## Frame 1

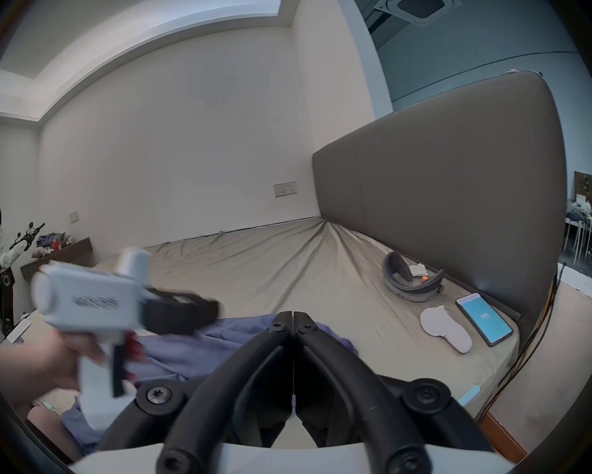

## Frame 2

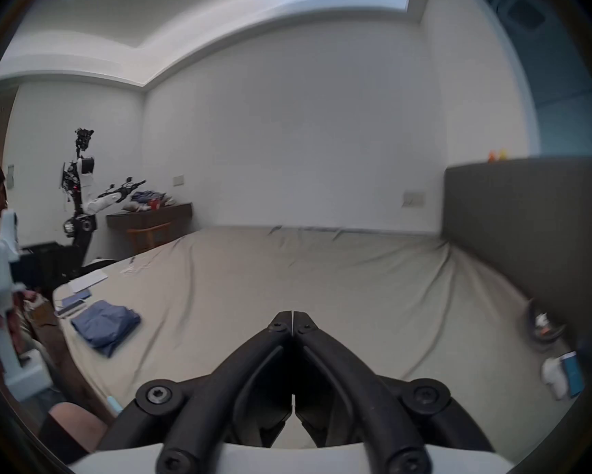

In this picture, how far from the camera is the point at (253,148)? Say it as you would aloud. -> One hundred forty-six centimetres.
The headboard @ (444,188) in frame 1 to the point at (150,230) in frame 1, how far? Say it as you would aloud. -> One hundred eighty-four centimetres.
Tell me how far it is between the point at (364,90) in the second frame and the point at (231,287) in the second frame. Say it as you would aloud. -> One hundred fifty-two centimetres.
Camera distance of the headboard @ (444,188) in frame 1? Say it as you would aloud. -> Thirty-eight centimetres.
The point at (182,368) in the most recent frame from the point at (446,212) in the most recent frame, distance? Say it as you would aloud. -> One hundred fifty-nine centimetres.
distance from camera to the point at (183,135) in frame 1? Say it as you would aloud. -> One hundred twenty centimetres.
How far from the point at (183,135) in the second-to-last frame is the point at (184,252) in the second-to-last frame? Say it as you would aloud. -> Ninety-one centimetres.
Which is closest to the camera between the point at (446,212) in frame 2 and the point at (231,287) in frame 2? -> The point at (231,287) in frame 2.
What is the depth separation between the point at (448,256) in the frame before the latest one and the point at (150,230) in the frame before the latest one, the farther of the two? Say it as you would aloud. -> Ninety-one centimetres.
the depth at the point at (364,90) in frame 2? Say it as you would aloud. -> One hundred eleven centimetres.
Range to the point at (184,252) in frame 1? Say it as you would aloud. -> One hundred seven centimetres.
